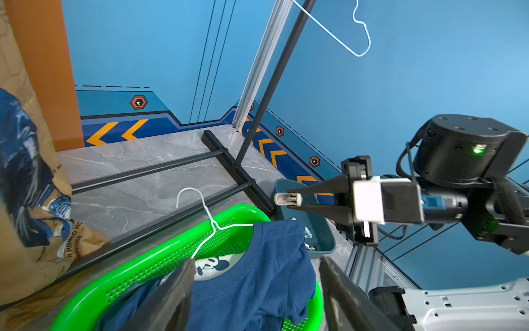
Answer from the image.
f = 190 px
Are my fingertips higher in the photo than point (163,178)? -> No.
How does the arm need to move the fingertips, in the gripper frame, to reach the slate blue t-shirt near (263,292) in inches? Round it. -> Reaching the slate blue t-shirt means the fingers travel 0 inches right, 10 inches down and 5 inches forward.
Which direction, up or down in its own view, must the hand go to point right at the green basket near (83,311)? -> In image space, the end effector points at the green basket after moving down.
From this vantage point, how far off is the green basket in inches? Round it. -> The depth at the green basket is 9 inches.
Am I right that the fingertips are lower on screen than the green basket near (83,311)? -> No.
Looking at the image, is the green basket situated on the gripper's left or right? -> From the hand's current position, the green basket is to the left.
